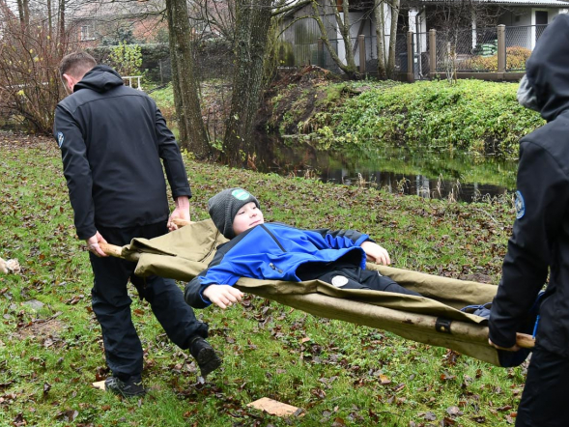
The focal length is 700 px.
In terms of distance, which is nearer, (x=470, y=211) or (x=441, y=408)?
(x=441, y=408)

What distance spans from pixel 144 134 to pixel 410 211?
20.5 feet

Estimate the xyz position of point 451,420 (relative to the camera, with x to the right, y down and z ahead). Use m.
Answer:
(1.03, 1.28, 4.45)

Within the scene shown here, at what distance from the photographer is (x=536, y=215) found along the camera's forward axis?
2522 mm

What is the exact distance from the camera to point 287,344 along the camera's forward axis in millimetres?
5713

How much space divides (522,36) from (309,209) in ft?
73.5

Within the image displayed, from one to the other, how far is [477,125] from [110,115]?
16194 millimetres

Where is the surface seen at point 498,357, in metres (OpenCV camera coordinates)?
(0.90, 0.60, 3.01)

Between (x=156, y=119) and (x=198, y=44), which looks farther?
(x=198, y=44)

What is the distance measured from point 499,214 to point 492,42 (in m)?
23.1

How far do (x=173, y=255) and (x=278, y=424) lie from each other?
4.08 ft

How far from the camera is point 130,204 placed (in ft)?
15.6

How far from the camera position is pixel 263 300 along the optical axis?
6733 millimetres

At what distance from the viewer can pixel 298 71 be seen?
29.3 meters

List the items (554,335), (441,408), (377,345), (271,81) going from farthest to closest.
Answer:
(271,81)
(377,345)
(441,408)
(554,335)

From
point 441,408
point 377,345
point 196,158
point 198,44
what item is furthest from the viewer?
point 198,44

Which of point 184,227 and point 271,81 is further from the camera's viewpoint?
point 271,81

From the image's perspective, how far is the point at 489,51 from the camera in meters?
28.8

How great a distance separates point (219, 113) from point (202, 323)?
15948 millimetres

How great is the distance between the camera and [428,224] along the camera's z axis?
9.46m

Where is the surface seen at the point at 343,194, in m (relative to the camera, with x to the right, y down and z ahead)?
(0.99, -0.33, 11.82)

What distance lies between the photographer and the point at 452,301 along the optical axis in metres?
3.71

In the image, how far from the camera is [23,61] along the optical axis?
18103mm
